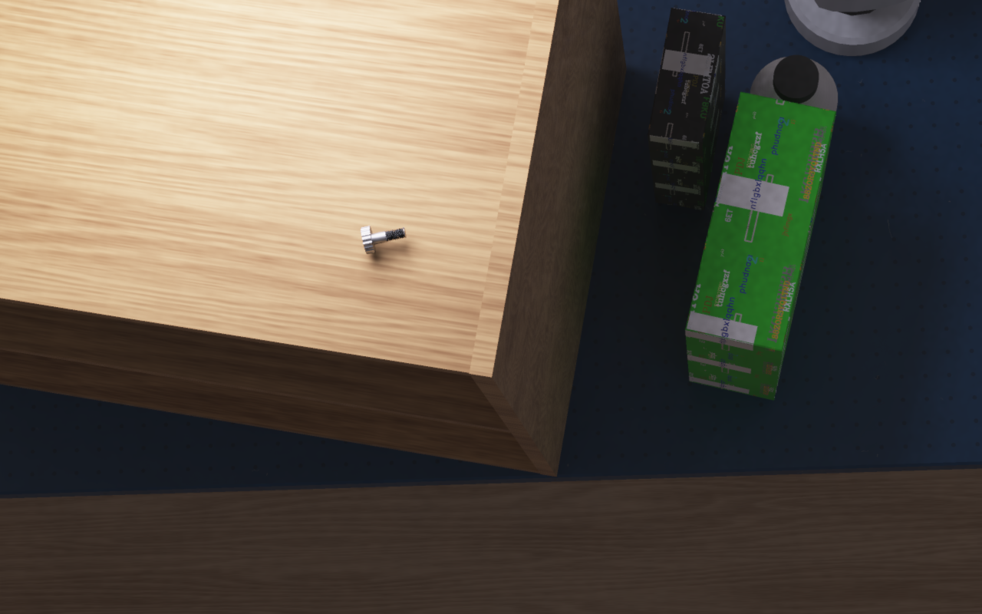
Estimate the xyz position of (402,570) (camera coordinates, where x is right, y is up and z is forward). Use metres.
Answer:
(-0.093, -0.278, 2.277)

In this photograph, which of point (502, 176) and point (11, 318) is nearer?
point (502, 176)

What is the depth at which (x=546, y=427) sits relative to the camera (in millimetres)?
1437

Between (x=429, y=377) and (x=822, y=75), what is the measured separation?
13.81 inches

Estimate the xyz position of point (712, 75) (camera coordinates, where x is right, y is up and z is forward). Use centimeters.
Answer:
(14.5, 15.1, 141.5)

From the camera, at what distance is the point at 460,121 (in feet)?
3.751

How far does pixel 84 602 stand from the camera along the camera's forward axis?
230.5 cm

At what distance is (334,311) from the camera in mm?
1131

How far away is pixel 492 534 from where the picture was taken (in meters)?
2.274

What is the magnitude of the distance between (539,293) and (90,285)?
273 millimetres

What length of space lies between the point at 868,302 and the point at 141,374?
1.757 ft

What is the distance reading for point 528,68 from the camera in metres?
1.145

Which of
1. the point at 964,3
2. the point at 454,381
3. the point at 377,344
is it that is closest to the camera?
the point at 377,344

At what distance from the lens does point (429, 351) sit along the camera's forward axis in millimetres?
1122

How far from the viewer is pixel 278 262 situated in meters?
1.139

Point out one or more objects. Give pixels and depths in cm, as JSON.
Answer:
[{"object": "bolt", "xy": [379, 237], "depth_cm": 112.6}]

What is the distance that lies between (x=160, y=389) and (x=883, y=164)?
1.826ft

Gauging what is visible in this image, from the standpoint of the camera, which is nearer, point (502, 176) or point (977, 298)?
point (502, 176)
